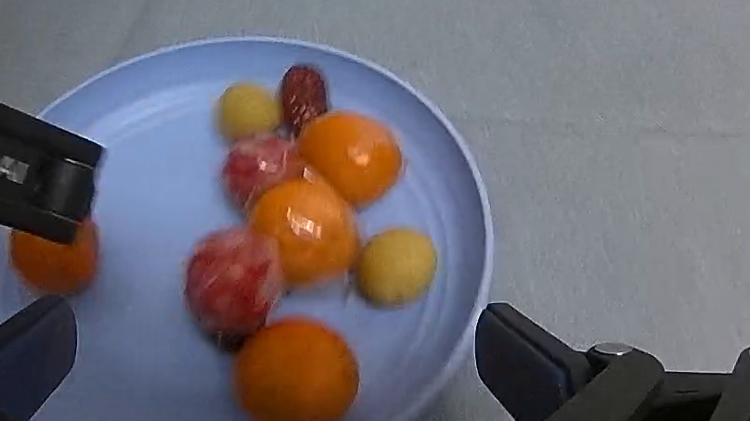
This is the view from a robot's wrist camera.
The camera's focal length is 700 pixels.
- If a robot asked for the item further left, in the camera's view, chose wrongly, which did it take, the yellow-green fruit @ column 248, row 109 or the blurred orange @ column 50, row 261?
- The yellow-green fruit.
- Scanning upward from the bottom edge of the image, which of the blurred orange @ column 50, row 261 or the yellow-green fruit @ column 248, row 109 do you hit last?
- The yellow-green fruit.
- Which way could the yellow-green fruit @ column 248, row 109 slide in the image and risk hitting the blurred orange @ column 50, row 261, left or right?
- Left.
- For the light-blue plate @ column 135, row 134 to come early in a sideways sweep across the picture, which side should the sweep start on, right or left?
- Left.
